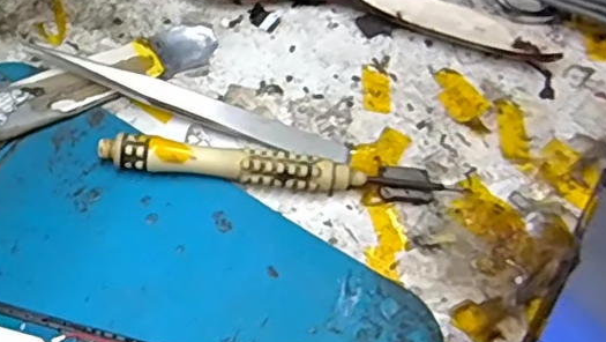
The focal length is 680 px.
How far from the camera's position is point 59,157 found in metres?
0.24

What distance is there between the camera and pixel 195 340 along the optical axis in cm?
21.7

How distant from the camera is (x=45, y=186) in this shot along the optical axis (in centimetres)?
23.2

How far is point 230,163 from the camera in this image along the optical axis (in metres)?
0.24

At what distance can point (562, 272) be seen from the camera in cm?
25.0

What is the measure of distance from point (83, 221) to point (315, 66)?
111 millimetres

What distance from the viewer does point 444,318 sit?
23.5 cm

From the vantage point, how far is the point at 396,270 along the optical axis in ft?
0.79

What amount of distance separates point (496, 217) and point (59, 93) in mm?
165

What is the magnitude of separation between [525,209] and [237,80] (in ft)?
0.38

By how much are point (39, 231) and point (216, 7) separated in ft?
0.39

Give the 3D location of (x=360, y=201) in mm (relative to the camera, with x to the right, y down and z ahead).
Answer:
(19, 11, 249)

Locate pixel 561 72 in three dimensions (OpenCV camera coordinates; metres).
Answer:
(0.099, -0.039, 0.289)

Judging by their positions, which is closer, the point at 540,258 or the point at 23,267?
the point at 23,267

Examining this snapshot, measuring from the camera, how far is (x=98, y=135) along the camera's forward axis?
24.5 cm

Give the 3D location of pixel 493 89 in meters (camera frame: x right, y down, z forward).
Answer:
(0.072, -0.032, 0.282)

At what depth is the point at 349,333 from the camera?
22.6 centimetres

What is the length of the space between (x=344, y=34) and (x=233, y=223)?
97 mm

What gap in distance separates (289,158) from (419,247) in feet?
0.18
